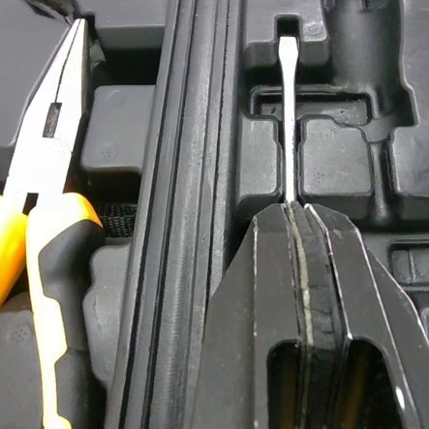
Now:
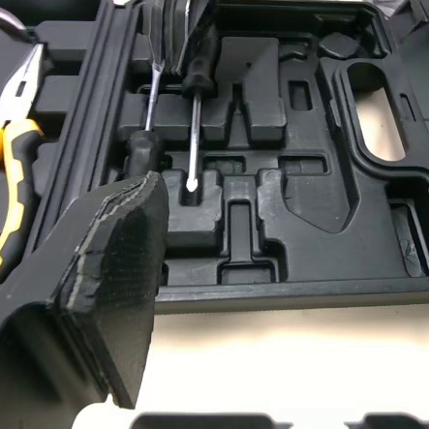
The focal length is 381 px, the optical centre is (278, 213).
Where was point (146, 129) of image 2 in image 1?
[289, 199]
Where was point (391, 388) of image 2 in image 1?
out of view
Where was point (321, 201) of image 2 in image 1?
out of view
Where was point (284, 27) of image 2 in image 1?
out of view
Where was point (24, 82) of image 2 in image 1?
[58, 105]
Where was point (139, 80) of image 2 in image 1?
[256, 78]
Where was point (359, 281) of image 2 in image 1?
out of view
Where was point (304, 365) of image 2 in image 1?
out of view
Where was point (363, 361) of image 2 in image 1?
out of view
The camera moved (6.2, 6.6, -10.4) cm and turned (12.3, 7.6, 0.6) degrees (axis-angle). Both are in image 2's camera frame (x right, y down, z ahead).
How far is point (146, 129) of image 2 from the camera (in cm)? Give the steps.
Match in image 1: (289, 199)
Lens distortion: small
Without the rotation = (289, 199) rotated by (-12.3, -7.6, -0.6) degrees = (238, 282)
Shift in y = 282 - 129 = 153 px
Pixels from centre = 282 - 213 = 69 px
Depth = (focal length × move down - pixels from centre × move ahead) / shift = (381 × 6.6 - 69 × (-10.4)) / 153 = (2514.6 - (-717.6)) / 153 = 3232.2 / 153 = 21.1 cm
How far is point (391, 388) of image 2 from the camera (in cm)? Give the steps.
Match in image 1: out of view, so can't triangulate
Depth ≈ 17.1 cm
